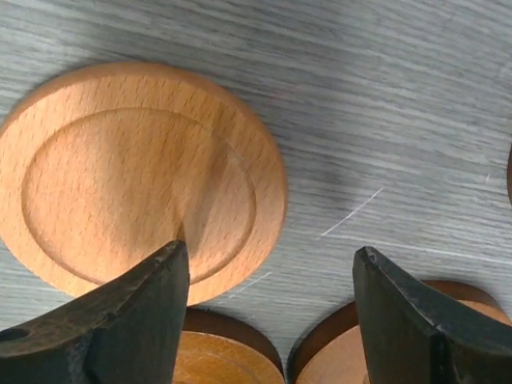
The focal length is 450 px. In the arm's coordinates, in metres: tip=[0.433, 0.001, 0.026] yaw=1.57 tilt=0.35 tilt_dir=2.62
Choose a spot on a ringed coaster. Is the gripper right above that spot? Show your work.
Ringed coaster: pixel (136, 164)
Where the gripper would land: (267, 244)
Error right in the image ≈ -0.037 m
Error up in the image ≈ 0.035 m
Image right, in the arm's axes = (cos(yaw), sin(yaw)) = (cos(1.57), sin(1.57)) = (0.001, 1.000)
Image up, in the arm's axes = (-sin(yaw), cos(yaw)) = (-1.000, 0.001)
Move = error right · image right + error up · image up = -0.037 · (0.001, 1.000) + 0.035 · (-1.000, 0.001) = (-0.035, -0.037) m
Target = tip + move = (0.433, 0.001) + (-0.035, -0.037) = (0.398, -0.036) m
Length of the move = √((-0.035)² + (-0.037)²) = 0.051 m
Lined up (within 0.02 m)? 0.051 ≥ 0.02, so no
